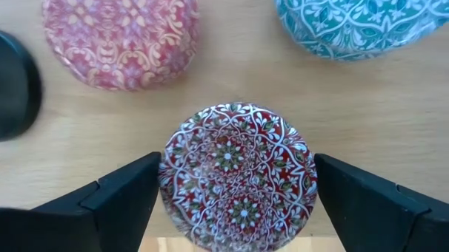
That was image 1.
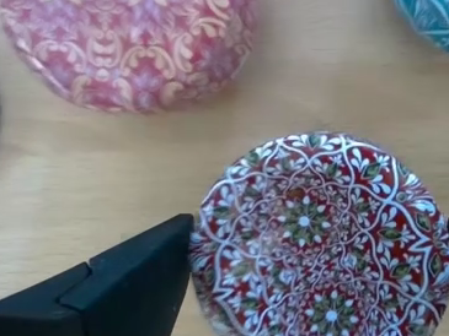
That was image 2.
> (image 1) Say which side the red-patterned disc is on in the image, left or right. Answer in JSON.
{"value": "left"}
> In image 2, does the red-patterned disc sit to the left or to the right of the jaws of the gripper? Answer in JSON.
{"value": "left"}
